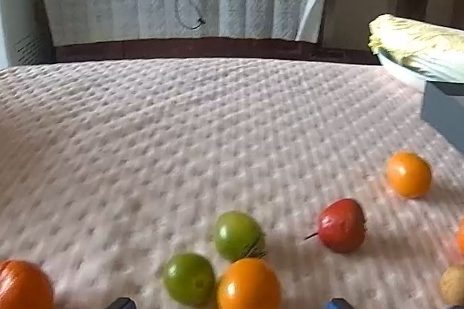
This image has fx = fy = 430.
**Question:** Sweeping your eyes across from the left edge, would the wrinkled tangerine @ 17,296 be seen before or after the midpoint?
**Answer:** before

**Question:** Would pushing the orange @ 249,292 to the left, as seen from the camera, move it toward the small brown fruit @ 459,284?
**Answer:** no

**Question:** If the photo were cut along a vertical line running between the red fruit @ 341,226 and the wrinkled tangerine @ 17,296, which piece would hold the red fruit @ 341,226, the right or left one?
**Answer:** right

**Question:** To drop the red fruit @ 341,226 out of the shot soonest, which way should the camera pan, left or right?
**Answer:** left

